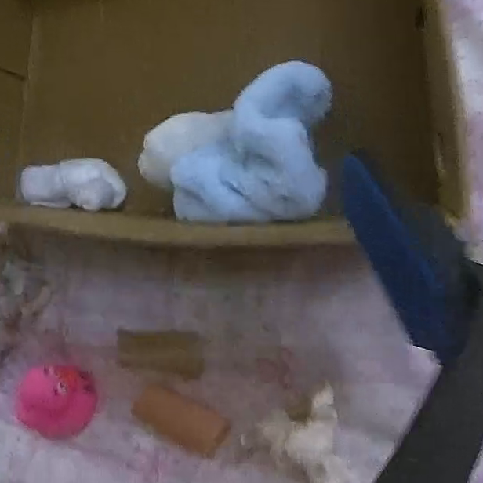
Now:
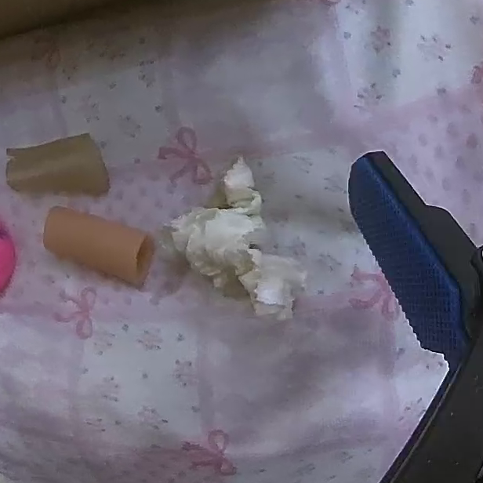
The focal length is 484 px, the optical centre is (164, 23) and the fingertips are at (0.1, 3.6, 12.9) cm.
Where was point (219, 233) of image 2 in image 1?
[300, 443]
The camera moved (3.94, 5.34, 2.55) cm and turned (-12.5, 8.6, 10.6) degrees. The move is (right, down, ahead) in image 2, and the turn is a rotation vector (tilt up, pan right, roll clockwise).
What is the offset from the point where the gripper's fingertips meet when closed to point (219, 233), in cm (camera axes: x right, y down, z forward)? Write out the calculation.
Same point in image 1: (300, 443)
Lens distortion: too large to triangulate
Depth ≈ 14.1 cm
Right of the camera ≈ 1.7 cm
Down from the camera ≈ 6.6 cm
Offset = (right, down, depth) − fingertips = (1.7, 6.6, 14.1) − (0.1, 3.6, 12.9) = (1.6, 3.0, 1.2) cm
Would the fingertips close on that exact spot? no
